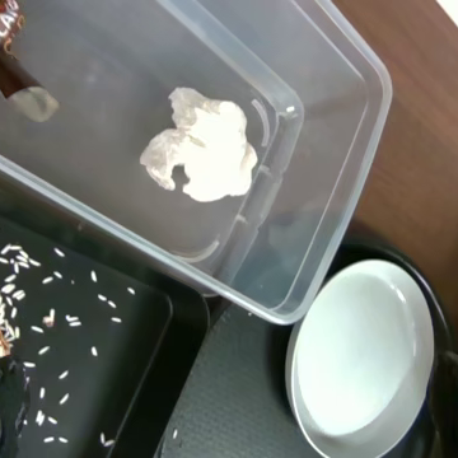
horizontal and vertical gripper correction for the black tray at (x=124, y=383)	Left 7cm, then down 15cm.
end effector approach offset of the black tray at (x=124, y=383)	14cm.
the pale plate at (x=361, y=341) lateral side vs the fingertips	Right.
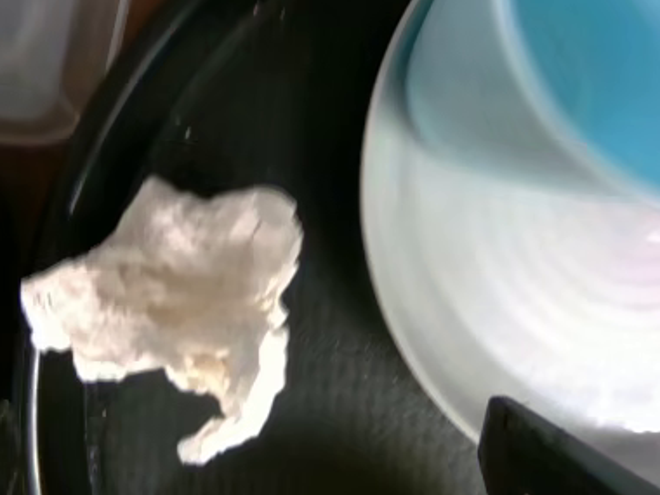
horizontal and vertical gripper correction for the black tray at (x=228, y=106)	Left 1cm, then up 3cm.
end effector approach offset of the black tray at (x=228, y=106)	10cm.
